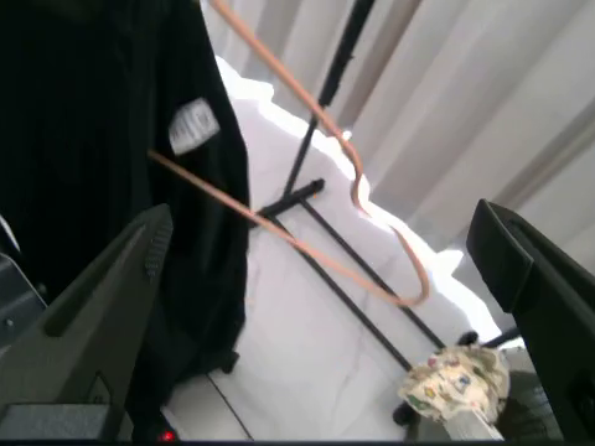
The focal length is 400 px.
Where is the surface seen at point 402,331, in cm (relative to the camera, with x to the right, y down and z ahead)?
(32.6, 33.8, 124.4)

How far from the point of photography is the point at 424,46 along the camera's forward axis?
1.214 m

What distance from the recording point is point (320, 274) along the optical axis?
1282 millimetres

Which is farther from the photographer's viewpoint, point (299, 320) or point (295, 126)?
point (295, 126)

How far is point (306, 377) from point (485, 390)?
52.0cm

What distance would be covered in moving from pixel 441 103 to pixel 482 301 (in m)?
0.684

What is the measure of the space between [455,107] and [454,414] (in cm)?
89.5

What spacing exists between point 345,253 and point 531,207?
57.7cm

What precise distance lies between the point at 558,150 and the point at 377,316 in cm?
68.7

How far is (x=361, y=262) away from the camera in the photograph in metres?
1.351

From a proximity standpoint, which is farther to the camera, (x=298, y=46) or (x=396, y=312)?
(x=298, y=46)

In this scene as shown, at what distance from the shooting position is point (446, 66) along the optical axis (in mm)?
1191

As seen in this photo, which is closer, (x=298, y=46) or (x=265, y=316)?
(x=265, y=316)

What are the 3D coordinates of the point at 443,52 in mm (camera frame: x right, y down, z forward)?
(430, -504, 1178)

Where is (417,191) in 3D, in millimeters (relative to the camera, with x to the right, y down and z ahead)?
(444, -118, 1489)

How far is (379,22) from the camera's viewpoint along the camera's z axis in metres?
1.286

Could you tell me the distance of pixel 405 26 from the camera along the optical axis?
4.034ft

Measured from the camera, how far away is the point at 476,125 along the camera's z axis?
1204 mm

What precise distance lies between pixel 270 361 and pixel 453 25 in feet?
3.508

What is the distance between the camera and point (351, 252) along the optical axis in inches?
53.65

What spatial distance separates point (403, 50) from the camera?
126.9 centimetres
